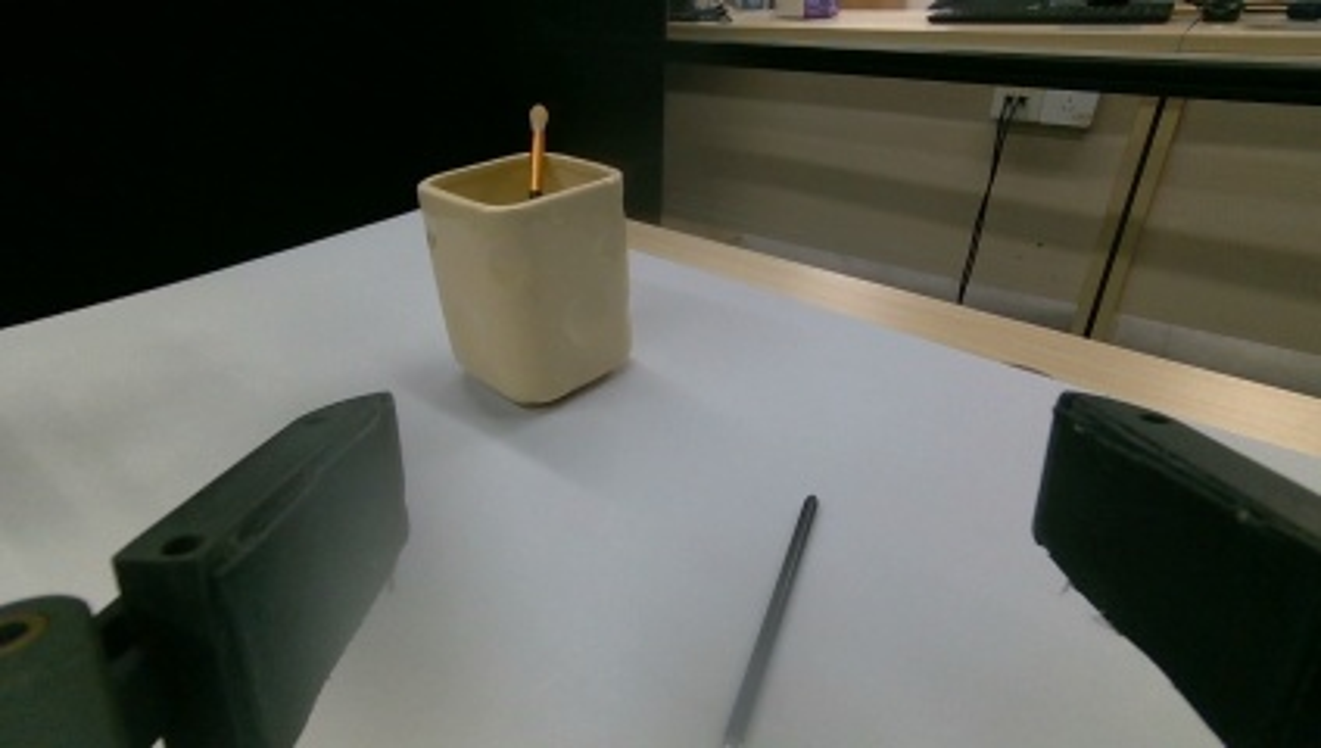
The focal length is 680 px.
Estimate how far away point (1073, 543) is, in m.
0.08
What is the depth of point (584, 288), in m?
0.34
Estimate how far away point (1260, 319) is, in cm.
115.4
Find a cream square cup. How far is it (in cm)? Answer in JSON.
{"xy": [531, 257], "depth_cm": 31.1}
